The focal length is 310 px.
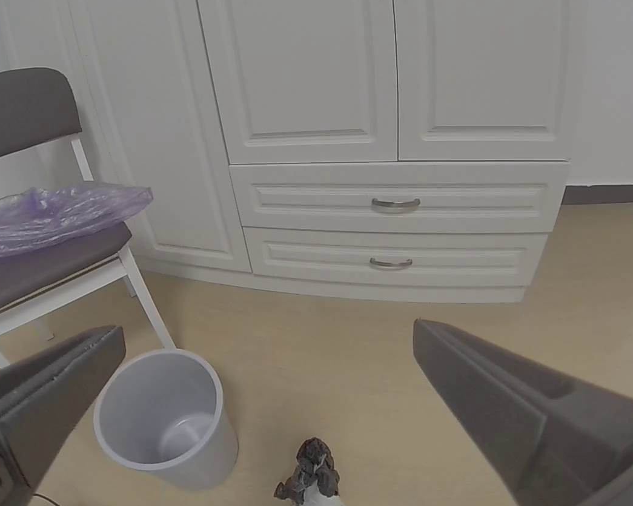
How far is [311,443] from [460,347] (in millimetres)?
503

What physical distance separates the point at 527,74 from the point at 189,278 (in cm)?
111.2

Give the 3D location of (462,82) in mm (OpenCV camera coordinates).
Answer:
(298, -311, 534)

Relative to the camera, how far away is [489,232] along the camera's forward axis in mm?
731

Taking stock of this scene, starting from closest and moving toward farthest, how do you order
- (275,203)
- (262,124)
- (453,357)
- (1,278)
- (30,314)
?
(453,357) → (1,278) → (30,314) → (262,124) → (275,203)

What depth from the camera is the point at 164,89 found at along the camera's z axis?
0.618 metres

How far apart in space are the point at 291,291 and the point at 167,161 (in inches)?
21.07

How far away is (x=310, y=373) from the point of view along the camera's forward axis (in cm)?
78.7

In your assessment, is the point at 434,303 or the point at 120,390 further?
the point at 434,303

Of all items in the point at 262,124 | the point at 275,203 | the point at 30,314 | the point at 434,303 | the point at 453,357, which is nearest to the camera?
the point at 453,357

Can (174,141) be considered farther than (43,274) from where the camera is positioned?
Yes

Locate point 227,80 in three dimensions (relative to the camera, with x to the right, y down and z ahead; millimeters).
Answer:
(-187, -370, 590)

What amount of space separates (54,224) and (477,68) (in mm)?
859

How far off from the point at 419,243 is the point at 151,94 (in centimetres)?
76.6

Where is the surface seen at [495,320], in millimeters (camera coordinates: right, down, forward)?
(499, 204, 858)

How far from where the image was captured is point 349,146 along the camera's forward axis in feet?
2.141

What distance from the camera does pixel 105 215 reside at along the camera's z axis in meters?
0.507

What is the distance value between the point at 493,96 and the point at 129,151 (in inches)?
35.98

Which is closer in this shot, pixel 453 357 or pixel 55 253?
pixel 453 357

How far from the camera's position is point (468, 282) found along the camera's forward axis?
848 mm

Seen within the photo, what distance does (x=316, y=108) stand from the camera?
61.1 cm

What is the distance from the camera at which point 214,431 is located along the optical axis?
1.482 feet

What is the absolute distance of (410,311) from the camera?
0.919m
